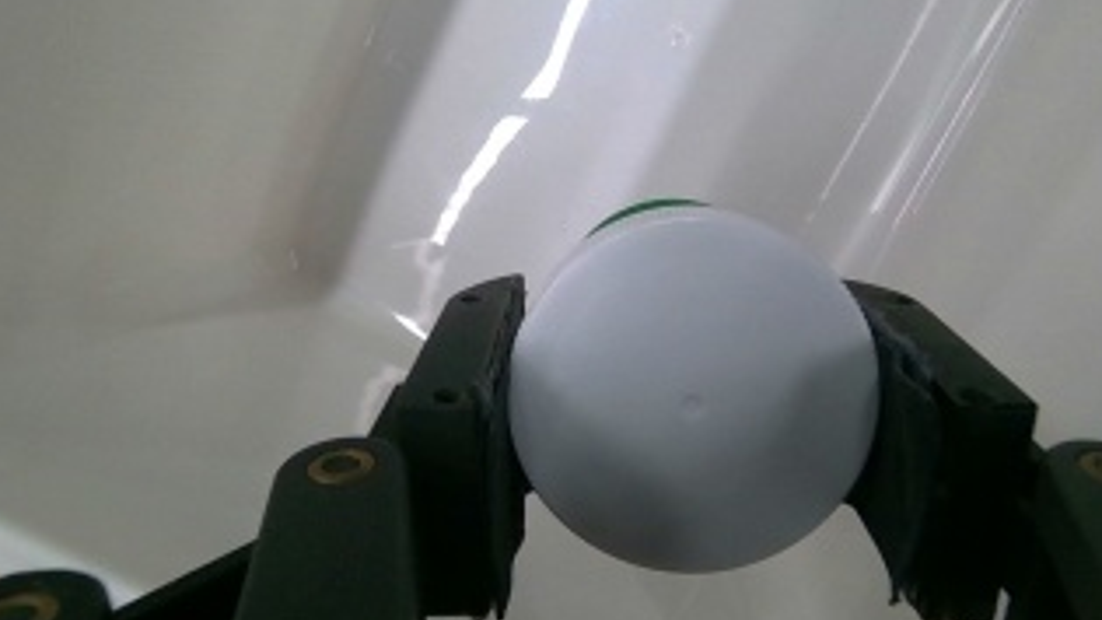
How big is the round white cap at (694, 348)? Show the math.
Physical span ≈ 4.3 cm
Edge pixels: (694, 208), (694, 572)
Span in pixels = 572 - 208 = 364 px
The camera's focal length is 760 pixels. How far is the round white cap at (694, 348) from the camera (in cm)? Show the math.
Depth = focal length × physical span / span in pixels = 760 × 4.3 / 364 = 9.0 cm
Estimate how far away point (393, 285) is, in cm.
21.8
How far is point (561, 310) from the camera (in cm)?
8.7
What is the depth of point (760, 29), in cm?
19.8
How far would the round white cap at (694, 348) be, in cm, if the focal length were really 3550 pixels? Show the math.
Depth = focal length × physical span / span in pixels = 3550 × 4.3 / 364 = 41.9 cm
